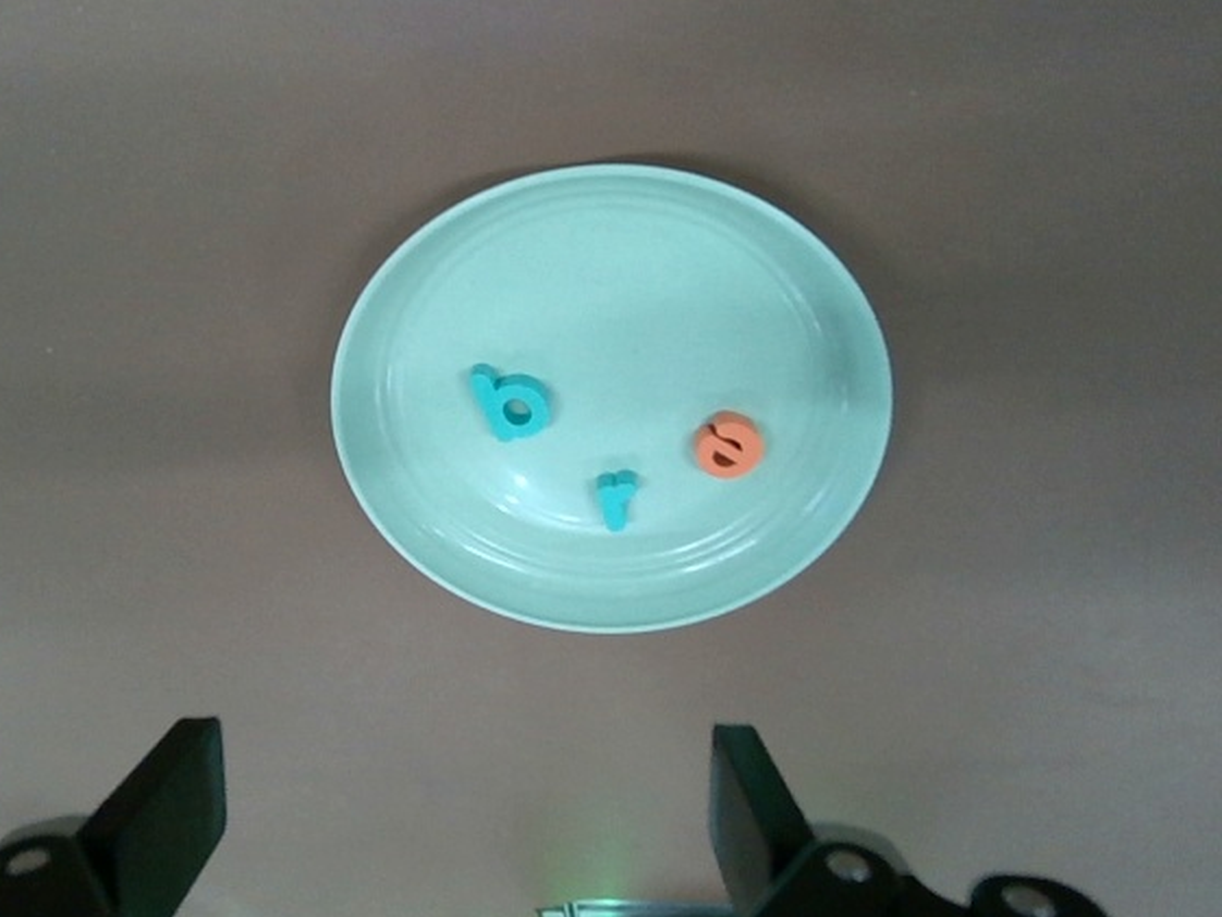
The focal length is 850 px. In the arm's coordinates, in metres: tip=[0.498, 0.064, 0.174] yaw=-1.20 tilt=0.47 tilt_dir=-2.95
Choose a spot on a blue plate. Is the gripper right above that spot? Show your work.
Blue plate: pixel (667, 301)
Spot straight below the gripper: (537, 341)
Error right in the image ≈ 0.046 m
Error up in the image ≈ 0.018 m
Image right, in the arm's axes = (cos(yaw), sin(yaw)) = (cos(-1.20), sin(-1.20)) = (0.362, -0.932)
Image up, in the arm's axes = (-sin(yaw), cos(yaw)) = (0.932, 0.362)
Move = error right × image right + error up × image up = 0.046 × (0.362, -0.932) + 0.018 × (0.932, 0.362) = (0.033, -0.036) m
Goal = tip + move = (0.498, 0.064) + (0.033, -0.036) = (0.531, 0.028) m
Length of the move = √(0.033² + (-0.036)²) = 0.049 m
Lined up (within 0.02 m)? 0.049 ≥ 0.02, so no
